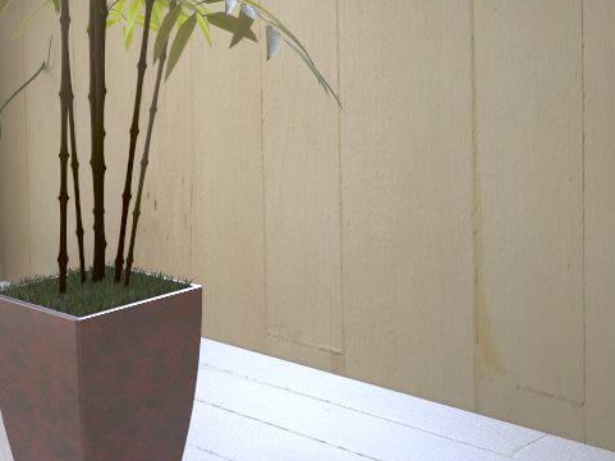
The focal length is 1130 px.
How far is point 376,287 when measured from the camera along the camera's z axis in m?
1.88

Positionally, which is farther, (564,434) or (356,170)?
(356,170)

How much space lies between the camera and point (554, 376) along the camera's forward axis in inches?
66.4

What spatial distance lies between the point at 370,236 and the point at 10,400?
650 millimetres

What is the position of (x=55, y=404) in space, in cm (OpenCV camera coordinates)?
(-31, 21, 142)

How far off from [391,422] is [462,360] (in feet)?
0.48

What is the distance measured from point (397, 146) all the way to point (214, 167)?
0.43 m

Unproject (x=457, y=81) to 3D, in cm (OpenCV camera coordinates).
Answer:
(23, -23, 171)

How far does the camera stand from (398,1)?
5.75 feet

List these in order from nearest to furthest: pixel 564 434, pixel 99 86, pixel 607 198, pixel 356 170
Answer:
pixel 99 86 → pixel 607 198 → pixel 564 434 → pixel 356 170

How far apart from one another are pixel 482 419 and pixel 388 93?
1.69 feet

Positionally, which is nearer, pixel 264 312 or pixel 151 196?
pixel 264 312

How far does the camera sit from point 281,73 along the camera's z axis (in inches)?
76.6

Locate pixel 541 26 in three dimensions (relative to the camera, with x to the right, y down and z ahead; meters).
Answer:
(0.33, -0.29, 1.59)

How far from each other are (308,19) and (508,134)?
1.39 ft

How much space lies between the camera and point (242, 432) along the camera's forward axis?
1.73 m

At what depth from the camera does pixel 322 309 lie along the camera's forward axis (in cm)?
197

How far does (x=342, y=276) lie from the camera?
1.93 metres

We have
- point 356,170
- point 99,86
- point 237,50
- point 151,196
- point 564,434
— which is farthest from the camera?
point 151,196

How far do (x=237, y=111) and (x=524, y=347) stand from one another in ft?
2.20

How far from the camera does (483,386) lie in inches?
69.8

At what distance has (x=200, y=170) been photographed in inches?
83.6

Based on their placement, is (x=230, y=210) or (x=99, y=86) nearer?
(x=99, y=86)
